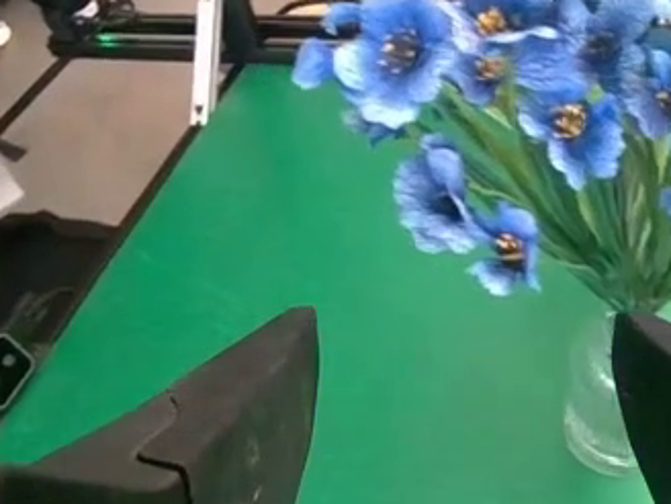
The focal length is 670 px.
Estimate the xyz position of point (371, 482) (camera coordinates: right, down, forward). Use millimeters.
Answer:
(24, 147, 432)

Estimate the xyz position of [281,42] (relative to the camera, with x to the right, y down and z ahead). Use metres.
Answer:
(-0.061, -0.245, 0.776)

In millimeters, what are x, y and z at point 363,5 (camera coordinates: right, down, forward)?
(7, -63, 166)

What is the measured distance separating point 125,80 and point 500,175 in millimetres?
2487

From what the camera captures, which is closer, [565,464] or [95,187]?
[565,464]

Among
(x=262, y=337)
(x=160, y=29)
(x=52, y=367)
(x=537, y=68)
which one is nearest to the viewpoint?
(x=262, y=337)

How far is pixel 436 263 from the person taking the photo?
536 mm

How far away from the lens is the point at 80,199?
2.074 metres

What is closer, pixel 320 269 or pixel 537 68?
pixel 537 68

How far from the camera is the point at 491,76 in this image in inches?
7.32

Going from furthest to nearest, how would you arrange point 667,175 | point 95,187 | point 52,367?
1. point 95,187
2. point 52,367
3. point 667,175

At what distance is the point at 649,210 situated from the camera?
220 millimetres

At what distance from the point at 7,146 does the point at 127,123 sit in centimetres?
41.4

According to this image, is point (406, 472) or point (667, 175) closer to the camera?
point (667, 175)

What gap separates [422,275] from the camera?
531 mm

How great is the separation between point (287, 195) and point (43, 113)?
82.71 inches

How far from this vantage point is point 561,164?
6.68 inches

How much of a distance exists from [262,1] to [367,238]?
1.268 feet

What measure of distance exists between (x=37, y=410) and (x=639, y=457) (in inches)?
19.99

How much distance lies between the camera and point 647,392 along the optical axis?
9.0cm

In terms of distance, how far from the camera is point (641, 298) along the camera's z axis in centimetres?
26.7

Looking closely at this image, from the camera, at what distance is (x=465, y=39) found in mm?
146

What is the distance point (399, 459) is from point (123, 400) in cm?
21.2
